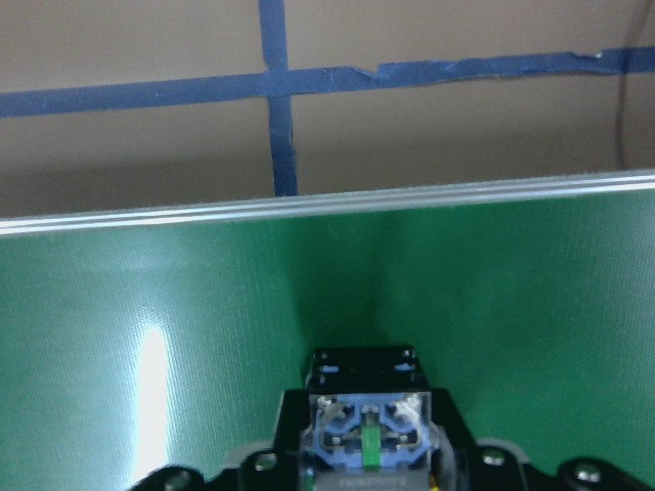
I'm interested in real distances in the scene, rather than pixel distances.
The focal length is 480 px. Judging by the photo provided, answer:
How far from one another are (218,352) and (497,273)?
92 millimetres

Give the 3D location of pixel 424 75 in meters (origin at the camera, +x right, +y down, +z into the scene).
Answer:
(0.039, -0.070, 0.195)

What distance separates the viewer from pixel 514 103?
198 mm

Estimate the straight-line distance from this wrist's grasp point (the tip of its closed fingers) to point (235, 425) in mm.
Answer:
44

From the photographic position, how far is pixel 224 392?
0.159m

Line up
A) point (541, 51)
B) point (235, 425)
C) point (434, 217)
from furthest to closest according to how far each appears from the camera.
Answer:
point (541, 51), point (235, 425), point (434, 217)

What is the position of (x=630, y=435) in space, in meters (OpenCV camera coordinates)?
(0.101, 0.064, 0.159)

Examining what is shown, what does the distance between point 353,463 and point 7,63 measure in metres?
0.208

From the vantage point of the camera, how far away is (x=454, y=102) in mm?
198

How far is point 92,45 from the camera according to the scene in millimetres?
196

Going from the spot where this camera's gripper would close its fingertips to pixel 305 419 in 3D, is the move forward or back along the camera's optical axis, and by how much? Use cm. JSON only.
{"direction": "back", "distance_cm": 2.2}

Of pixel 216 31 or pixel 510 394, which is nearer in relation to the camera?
pixel 510 394

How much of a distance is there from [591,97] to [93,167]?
0.213 m

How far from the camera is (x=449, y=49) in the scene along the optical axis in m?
0.193

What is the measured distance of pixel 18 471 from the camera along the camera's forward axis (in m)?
0.168

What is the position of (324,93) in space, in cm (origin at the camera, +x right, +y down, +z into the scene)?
(-0.2, -6.3, 19.8)

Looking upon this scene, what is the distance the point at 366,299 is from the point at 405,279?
1.4cm

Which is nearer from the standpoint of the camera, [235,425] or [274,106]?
[235,425]

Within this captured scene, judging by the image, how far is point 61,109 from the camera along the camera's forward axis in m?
0.202

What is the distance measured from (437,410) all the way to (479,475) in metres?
0.034

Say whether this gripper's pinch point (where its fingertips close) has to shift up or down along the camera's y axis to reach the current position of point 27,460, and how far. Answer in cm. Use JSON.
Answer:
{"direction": "down", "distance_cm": 1.9}

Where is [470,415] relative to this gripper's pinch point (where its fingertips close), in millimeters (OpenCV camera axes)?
(35, -1, -2)

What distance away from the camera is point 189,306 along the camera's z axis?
5.95 inches

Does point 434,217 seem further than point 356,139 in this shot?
No

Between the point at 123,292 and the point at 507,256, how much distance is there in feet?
0.393

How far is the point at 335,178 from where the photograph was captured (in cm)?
20.7

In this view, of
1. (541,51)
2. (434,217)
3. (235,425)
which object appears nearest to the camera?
(434,217)
